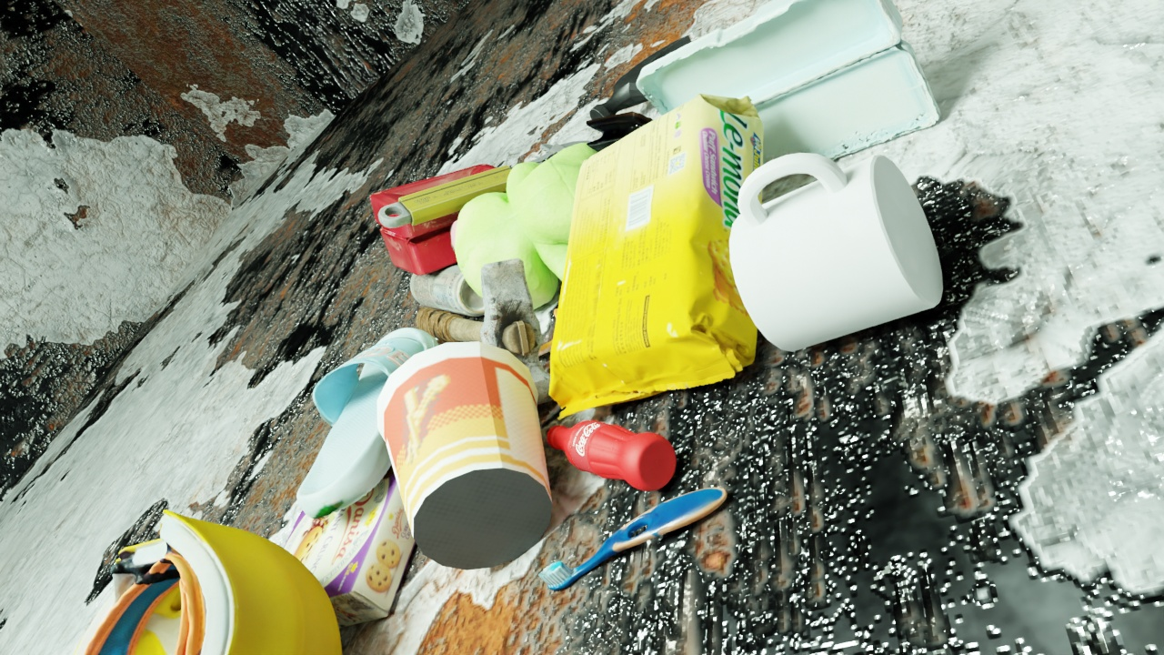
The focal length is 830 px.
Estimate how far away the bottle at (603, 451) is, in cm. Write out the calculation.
Edges: (549, 429), (675, 470)
Actual size across the line of sight ≈ 9.0 cm
Size in the image = √((675 − 549)² + (470 − 429)²) = 133 px
Depth = focal length × actual size / size in the image = 830 × 9.0 / 133 = 56.2 cm
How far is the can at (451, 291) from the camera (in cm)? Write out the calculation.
Edges: (409, 284), (482, 299)
Actual size across the line of sight ≈ 8.3 cm
Size in the image = √((482 − 409)² + (299 − 284)²) = 75 px
Depth = focal length × actual size / size in the image = 830 × 8.3 / 75 = 91.9 cm
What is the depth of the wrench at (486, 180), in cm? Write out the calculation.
Edges: (378, 219), (593, 152)
Actual size across the line of sight ≈ 24.2 cm
Size in the image = √((593 − 378)² + (219 − 152)²) = 225 px
Depth = focal length × actual size / size in the image = 830 × 24.2 / 225 = 89.3 cm
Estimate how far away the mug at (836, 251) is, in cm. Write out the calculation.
Edges: (729, 254), (939, 254)
Actual size across the line of sight ≈ 12.3 cm
Size in the image = 939 − 729 = 210 px
Depth = focal length × actual size / size in the image = 830 × 12.3 / 210 = 48.6 cm
